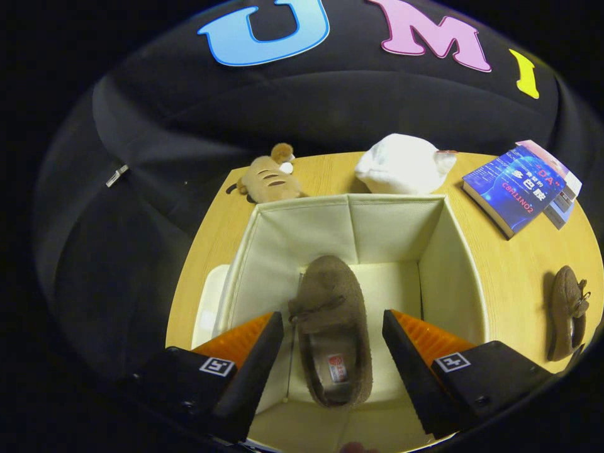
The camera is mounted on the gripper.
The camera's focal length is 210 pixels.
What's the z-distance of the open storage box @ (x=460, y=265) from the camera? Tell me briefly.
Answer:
About 12.9 centimeters from the camera.
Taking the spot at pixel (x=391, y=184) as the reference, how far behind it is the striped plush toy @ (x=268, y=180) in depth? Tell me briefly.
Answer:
Roughly 12.4 centimeters.
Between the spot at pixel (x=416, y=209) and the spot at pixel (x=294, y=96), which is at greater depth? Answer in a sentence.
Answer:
I think the spot at pixel (x=294, y=96).
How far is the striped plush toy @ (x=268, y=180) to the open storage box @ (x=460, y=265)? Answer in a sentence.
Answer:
It comes to 38.8 centimeters.
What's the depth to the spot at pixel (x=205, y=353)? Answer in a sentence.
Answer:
It's 8.3 centimeters away.
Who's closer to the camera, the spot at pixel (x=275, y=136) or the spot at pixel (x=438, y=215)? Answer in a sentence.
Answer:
The spot at pixel (x=438, y=215) is closer to the camera.
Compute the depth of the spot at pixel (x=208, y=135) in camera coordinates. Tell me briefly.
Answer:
Approximately 55.3 centimeters.
